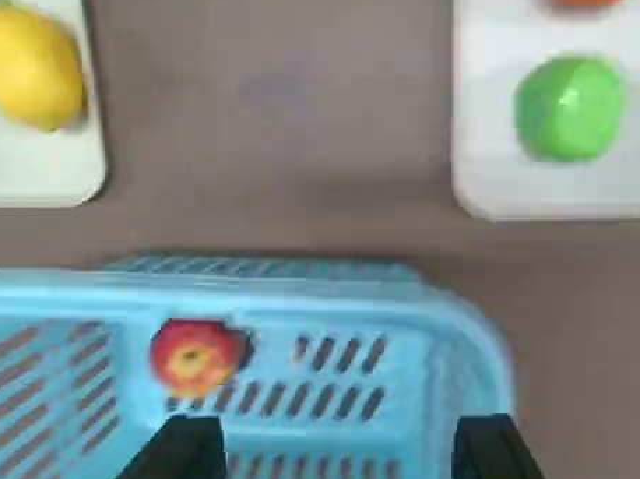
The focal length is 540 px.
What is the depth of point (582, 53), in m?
0.393
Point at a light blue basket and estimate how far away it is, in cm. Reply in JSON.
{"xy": [359, 380], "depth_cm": 46.8}
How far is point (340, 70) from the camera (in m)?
0.402
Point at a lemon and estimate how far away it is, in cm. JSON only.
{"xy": [24, 55], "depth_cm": 35.0}
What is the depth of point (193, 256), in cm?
44.2
